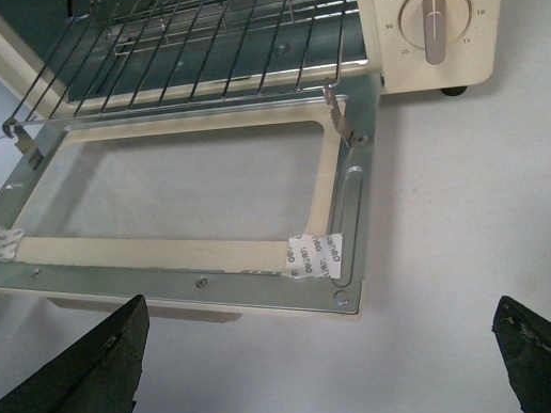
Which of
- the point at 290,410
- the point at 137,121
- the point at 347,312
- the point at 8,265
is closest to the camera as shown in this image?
the point at 347,312

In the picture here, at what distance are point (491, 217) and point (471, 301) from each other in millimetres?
53

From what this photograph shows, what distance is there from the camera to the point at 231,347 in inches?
9.42

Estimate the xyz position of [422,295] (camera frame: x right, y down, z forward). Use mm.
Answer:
(78, 47, 223)

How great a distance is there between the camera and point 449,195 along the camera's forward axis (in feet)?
0.827

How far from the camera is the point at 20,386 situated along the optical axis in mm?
68

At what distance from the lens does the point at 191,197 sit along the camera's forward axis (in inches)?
12.35

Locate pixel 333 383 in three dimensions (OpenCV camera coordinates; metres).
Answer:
(0.029, 0.089, 0.212)

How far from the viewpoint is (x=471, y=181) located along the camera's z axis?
0.253 m

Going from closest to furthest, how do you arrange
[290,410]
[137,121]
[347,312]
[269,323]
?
[347,312], [290,410], [269,323], [137,121]

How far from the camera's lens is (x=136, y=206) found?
0.326m

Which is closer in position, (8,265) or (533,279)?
(533,279)

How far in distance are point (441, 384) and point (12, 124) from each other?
0.342m

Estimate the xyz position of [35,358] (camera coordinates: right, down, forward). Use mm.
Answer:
(-157, 99, 276)

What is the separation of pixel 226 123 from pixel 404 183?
4.94 inches

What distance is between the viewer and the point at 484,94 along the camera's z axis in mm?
287

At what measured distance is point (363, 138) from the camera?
242 millimetres

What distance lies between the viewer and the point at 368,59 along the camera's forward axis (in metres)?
0.258

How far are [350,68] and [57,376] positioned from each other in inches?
9.52

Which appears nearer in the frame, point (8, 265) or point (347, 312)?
point (347, 312)

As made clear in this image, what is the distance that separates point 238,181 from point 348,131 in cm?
9.7

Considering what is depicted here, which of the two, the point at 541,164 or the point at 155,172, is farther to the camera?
the point at 155,172

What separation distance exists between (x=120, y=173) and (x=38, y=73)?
10.0 centimetres
